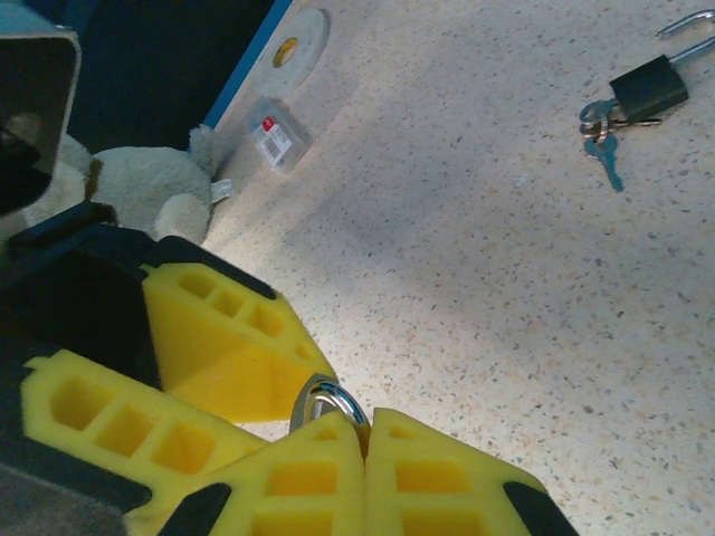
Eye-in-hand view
Trimming one side off the image so that the key at (601,151) stays in, which side goes, the left or right?
left
Within the frame, could more equal-width items be lined up side by side to the right of the padlock at (649,89) than to its left?
no
A puck slides from the padlock at (649,89) horizontally toward the right border of the image. Will it go over the image's central vertical line?
no
